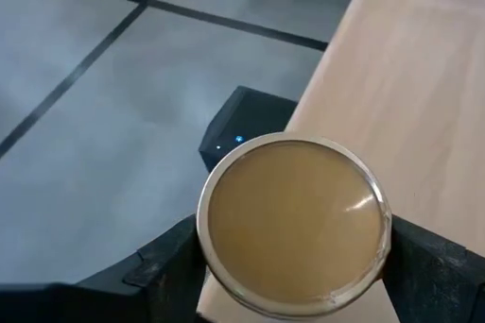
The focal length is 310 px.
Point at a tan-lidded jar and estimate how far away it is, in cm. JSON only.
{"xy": [295, 212], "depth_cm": 9.5}
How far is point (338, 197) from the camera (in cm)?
9.6
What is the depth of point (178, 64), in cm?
169.5
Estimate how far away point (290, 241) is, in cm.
9.2
